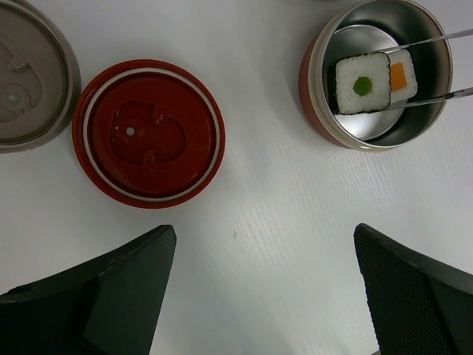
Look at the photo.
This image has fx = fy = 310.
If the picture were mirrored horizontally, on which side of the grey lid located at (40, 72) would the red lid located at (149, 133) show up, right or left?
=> left
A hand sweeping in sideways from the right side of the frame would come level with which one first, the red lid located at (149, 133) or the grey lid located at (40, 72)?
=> the red lid
